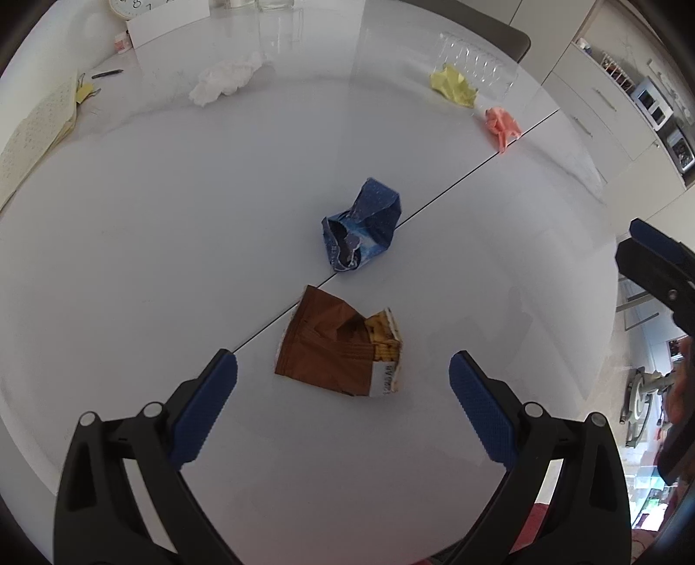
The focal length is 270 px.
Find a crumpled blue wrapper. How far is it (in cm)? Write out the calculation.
Position in the image: (363, 226)
Edge pixels: (327, 258), (399, 194)
Size in pixels = sqrt((399 - 327)^2 + (258 - 194)^2) = 96 px
Actual size: about 5.6 cm
Depth = focal length * actual size / size in pixels = 270 * 5.6 / 96 = 15.8 cm
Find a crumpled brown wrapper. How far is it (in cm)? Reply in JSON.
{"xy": [329, 347], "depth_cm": 13.1}
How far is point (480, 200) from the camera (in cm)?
19.4
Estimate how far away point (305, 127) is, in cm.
19.5
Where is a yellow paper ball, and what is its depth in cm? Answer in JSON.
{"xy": [454, 84], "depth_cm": 22.3}
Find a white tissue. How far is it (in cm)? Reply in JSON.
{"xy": [226, 80], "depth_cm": 18.6}
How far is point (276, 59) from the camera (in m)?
0.23
